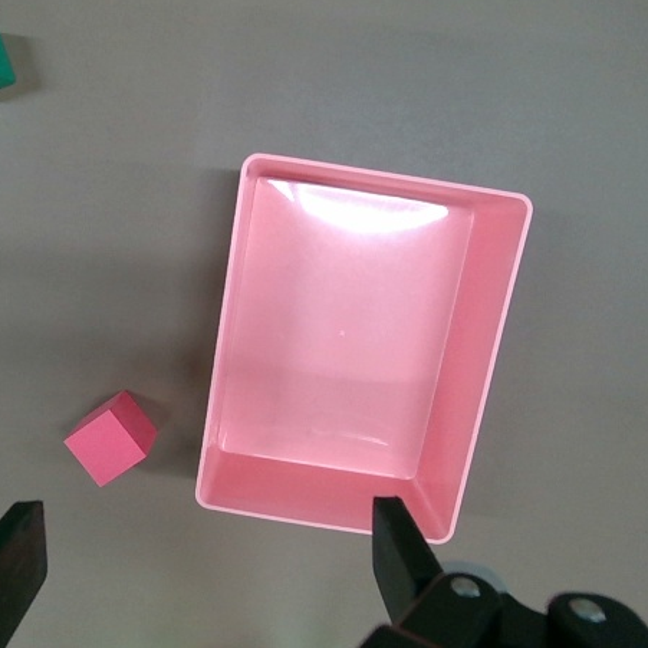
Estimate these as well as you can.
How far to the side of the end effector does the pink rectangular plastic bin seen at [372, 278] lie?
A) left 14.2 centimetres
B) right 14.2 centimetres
B
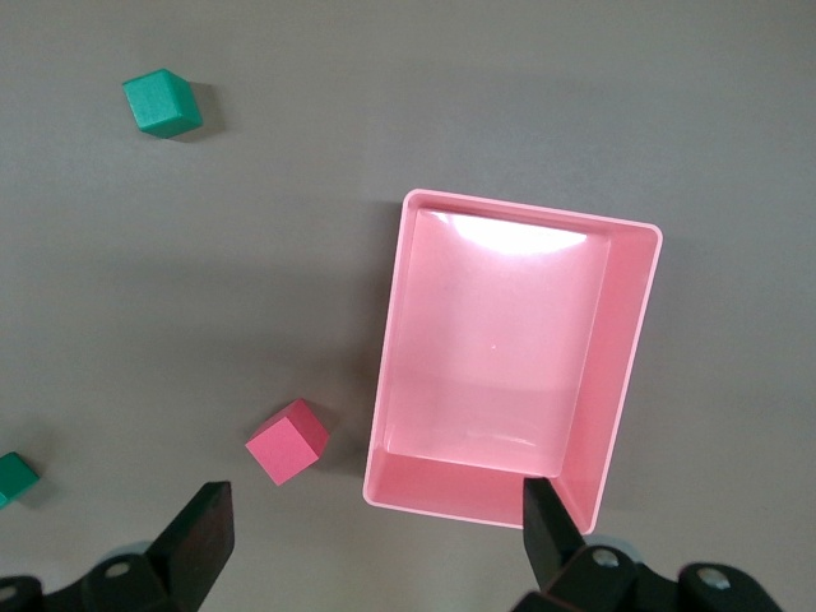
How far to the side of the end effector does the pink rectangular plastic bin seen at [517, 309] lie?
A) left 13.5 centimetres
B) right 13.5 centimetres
B
